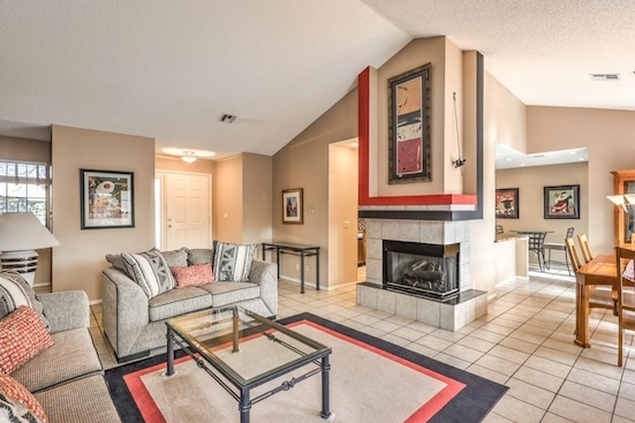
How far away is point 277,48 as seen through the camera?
3573 mm

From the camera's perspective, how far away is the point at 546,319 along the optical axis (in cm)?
390

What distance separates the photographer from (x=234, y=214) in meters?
6.25

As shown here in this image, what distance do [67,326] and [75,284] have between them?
247 centimetres

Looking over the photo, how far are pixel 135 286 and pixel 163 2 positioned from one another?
251 cm

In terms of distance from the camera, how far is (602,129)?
5.33 metres

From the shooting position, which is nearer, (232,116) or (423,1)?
(423,1)

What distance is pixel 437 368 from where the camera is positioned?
2.75 m

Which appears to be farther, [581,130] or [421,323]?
[581,130]

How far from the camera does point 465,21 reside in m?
3.26

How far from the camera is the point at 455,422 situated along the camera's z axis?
2081 mm

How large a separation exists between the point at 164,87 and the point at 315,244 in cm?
316

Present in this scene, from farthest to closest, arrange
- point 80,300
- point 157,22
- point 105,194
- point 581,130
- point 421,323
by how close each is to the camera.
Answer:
1. point 581,130
2. point 105,194
3. point 421,323
4. point 157,22
5. point 80,300

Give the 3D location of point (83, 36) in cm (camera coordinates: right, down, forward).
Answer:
(-217, -163, 295)

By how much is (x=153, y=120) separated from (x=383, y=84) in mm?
3237

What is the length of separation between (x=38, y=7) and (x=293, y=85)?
8.56ft

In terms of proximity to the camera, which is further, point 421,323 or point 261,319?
point 421,323

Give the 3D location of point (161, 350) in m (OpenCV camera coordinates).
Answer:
(-1.43, 1.28, 3.00)

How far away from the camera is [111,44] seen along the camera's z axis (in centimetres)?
308

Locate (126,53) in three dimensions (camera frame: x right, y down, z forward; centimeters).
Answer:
(-193, -160, 322)

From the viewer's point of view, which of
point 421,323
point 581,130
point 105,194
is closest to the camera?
point 421,323

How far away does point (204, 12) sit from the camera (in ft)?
9.65

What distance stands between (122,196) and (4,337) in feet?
11.1
